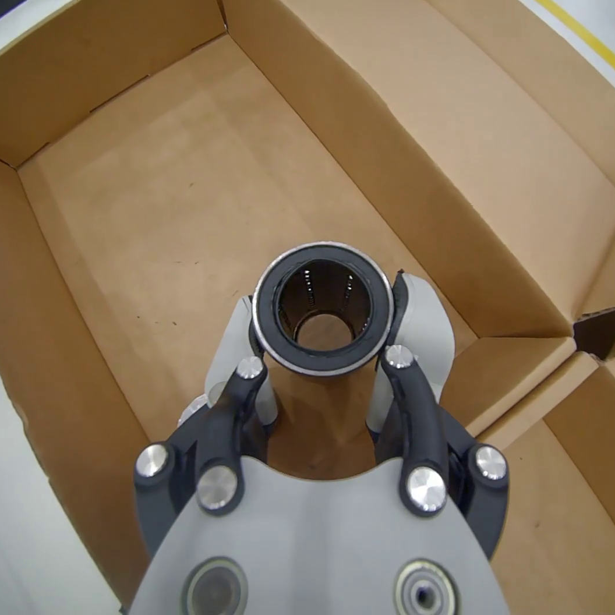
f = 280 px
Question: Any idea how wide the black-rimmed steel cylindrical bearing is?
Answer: 2.1 inches.

